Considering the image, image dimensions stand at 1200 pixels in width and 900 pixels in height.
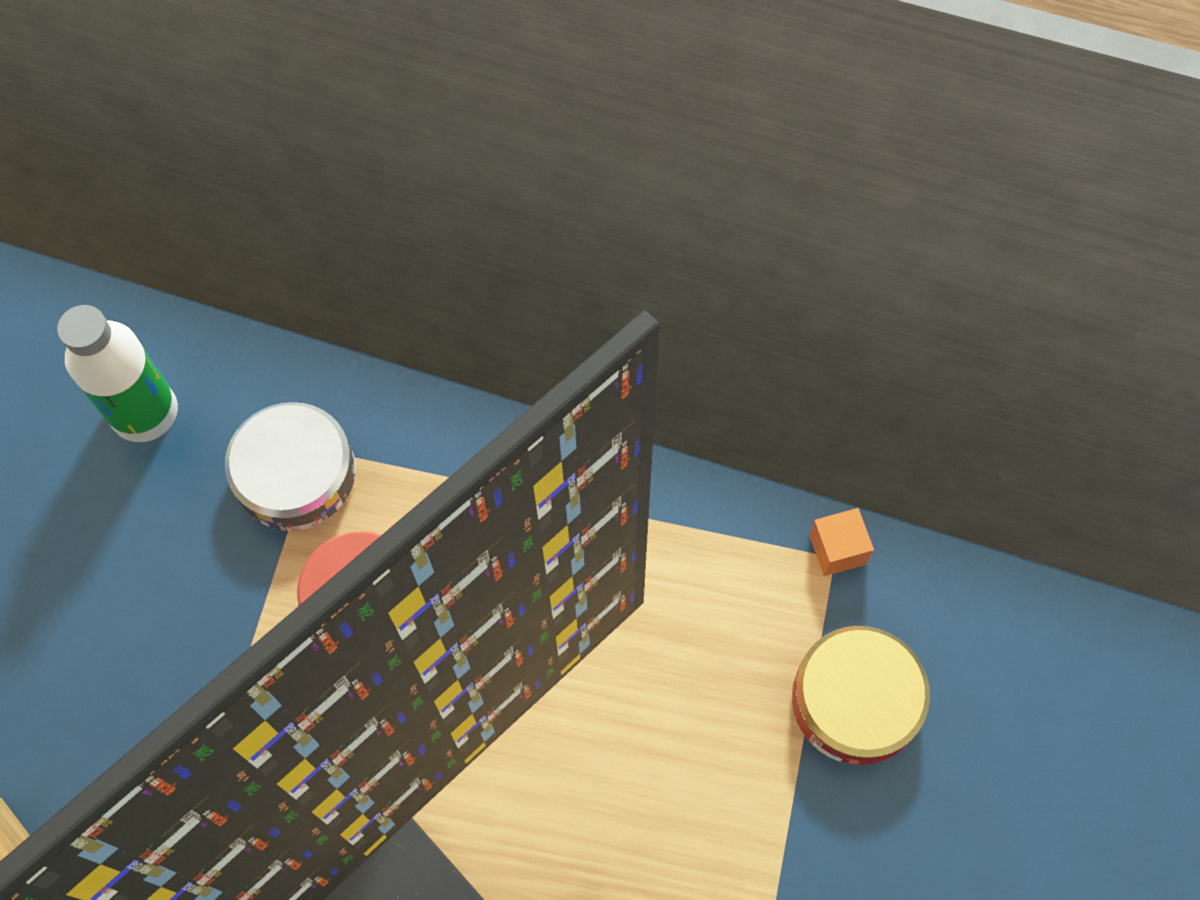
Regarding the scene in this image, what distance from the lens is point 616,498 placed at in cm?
66.4

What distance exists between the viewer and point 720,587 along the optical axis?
3.261ft

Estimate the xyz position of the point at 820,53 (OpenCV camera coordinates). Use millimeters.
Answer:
(148, -266, 983)

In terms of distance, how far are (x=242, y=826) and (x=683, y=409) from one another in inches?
40.30

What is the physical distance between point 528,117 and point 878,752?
22.43 inches

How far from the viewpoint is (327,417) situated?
1.008m

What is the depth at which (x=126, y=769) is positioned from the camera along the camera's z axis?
18.84 inches

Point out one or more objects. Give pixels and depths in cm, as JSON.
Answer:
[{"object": "bottle", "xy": [116, 374], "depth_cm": 95.3}, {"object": "cube", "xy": [841, 542], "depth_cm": 97.3}]

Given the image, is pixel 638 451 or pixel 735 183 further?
pixel 735 183

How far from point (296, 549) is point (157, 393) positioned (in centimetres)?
14.4

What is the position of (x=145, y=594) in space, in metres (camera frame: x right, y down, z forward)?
(-0.309, 0.098, 0.997)

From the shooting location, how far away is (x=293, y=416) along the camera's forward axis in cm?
100.8

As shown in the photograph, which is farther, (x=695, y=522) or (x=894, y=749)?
(x=695, y=522)

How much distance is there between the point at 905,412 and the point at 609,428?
2.881ft

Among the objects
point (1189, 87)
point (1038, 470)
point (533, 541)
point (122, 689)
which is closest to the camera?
point (533, 541)

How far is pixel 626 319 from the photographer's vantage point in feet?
4.695

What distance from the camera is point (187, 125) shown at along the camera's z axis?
4.504ft

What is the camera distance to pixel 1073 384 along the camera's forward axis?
49.62 inches
